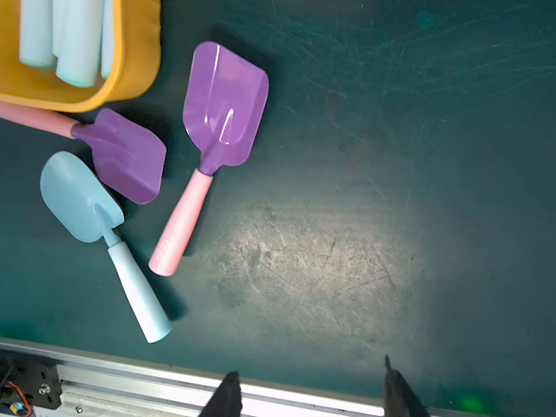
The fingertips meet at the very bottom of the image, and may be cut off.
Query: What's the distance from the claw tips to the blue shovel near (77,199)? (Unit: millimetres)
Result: 335
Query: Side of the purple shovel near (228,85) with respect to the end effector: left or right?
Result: left
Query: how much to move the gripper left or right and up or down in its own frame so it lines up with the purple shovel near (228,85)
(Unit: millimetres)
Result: left by 66, up by 61
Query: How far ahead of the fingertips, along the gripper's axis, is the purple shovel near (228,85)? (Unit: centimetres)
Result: 22
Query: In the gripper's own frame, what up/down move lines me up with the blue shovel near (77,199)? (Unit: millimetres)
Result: down by 43
